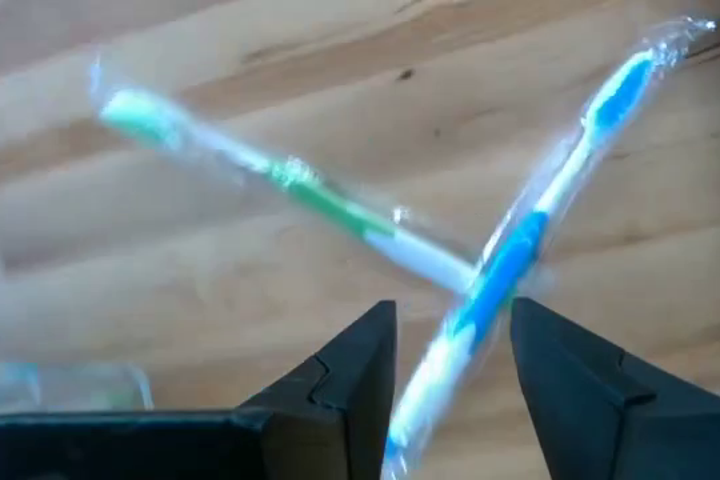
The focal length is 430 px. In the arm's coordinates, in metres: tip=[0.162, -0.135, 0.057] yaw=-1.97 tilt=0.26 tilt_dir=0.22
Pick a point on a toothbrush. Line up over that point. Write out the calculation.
Toothbrush: at (136, 112)
Where the gripper would land: (471, 261)
Offset right in the picture ~ -0.140 m
Offset up in the picture ~ 0.060 m
Picture right, in the arm's axes = (cos(yaw), sin(yaw)) = (cos(-1.97), sin(-1.97)) = (-0.389, -0.921)
Picture up, in the arm's axes = (-sin(yaw), cos(yaw)) = (0.921, -0.389)
Move = offset right * picture right + offset up * picture up = -0.140 * (-0.389, -0.921) + 0.060 * (0.921, -0.389) = (0.110, 0.106) m
Goal = tip + move = (0.162, -0.135) + (0.110, 0.106) = (0.272, -0.029) m
Length of the move = sqrt(0.110**2 + 0.106**2) = 0.153 m
Lined up to begin with (within 0.02 m)? 0.153 >= 0.02, so no
